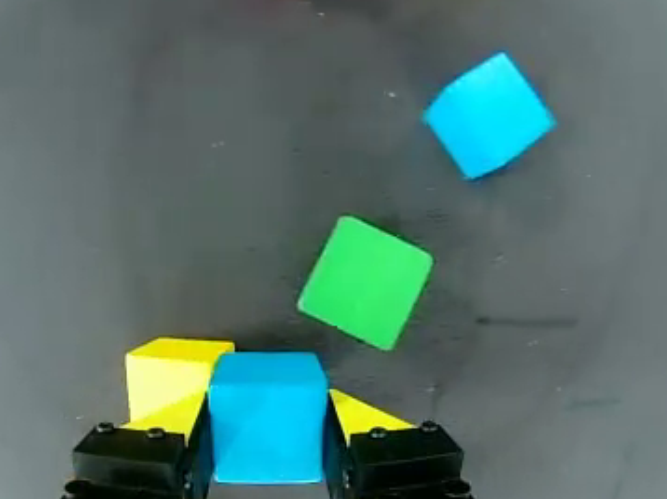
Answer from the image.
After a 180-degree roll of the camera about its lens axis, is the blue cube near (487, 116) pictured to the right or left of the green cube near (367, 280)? left
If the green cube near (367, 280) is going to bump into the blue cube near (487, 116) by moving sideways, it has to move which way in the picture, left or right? right
